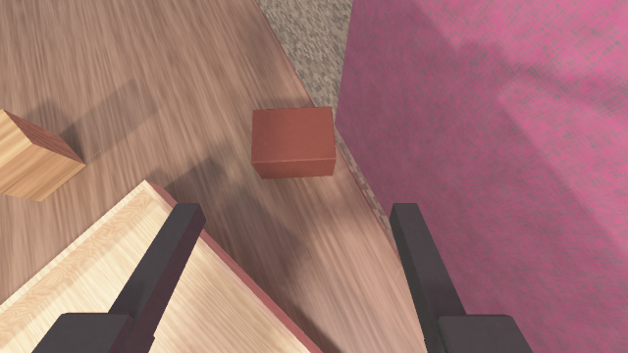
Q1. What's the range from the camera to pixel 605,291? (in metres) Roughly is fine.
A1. 0.37 m

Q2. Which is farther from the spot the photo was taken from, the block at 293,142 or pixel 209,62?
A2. pixel 209,62

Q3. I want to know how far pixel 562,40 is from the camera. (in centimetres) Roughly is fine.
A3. 29 cm

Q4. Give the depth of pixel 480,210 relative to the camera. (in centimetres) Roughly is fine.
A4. 55 cm

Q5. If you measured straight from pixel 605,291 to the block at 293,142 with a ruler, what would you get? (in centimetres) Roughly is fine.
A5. 53 cm

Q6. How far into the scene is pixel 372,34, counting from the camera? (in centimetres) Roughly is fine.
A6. 64 cm

